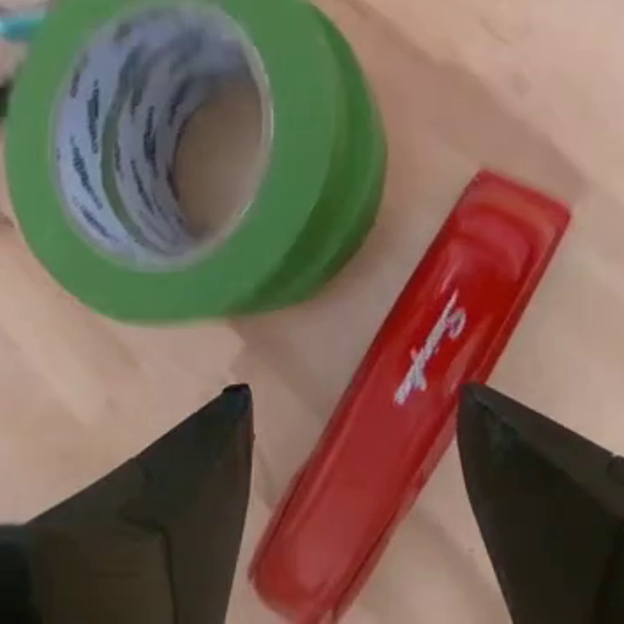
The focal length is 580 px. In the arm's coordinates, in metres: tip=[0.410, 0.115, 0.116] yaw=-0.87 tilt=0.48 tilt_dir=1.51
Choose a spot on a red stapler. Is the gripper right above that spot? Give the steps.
Red stapler: at (425, 371)
Spot straight below the gripper: (420, 367)
Gap right in the picture ≈ 0.002 m
Gap up in the picture ≈ -0.001 m
Picture right, in the arm's axes = (cos(yaw), sin(yaw)) = (cos(-0.87), sin(-0.87)) = (0.645, -0.764)
Picture up, in the arm's axes = (-sin(yaw), cos(yaw)) = (0.764, 0.645)
Move = gap right × picture right + gap up × picture up = 0.002 × (0.645, -0.764) + (-0.001) × (0.764, 0.645) = (0.001, -0.002) m
New position = tip + move = (0.410, 0.115) + (0.001, -0.002) = (0.411, 0.113) m
Distance to move = √(0.001² + (-0.002)²) = 0.002 m
Lined up (within 0.02 m)? 0.002 < 0.02, so yes
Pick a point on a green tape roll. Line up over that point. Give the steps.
Green tape roll: at (187, 157)
Spot straight below the gripper: (420, 367)
Gap right in the picture ≈ -0.113 m
Gap up in the picture ≈ 0.083 m
Picture right, in the arm's axes = (cos(yaw), sin(yaw)) = (cos(-0.87), sin(-0.87)) = (0.645, -0.764)
Picture up, in the arm's axes = (-sin(yaw), cos(yaw)) = (0.764, 0.645)
Move = gap right × picture right + gap up × picture up = -0.113 × (0.645, -0.764) + 0.083 × (0.764, 0.645) = (-0.009, 0.140) m
New position = tip + move = (0.410, 0.115) + (-0.009, 0.140) = (0.401, 0.255) m
Distance to move = √((-0.009)² + 0.140²) = 0.140 m
Already lined up (within 0.02 m)? 0.140 ≥ 0.02, so no
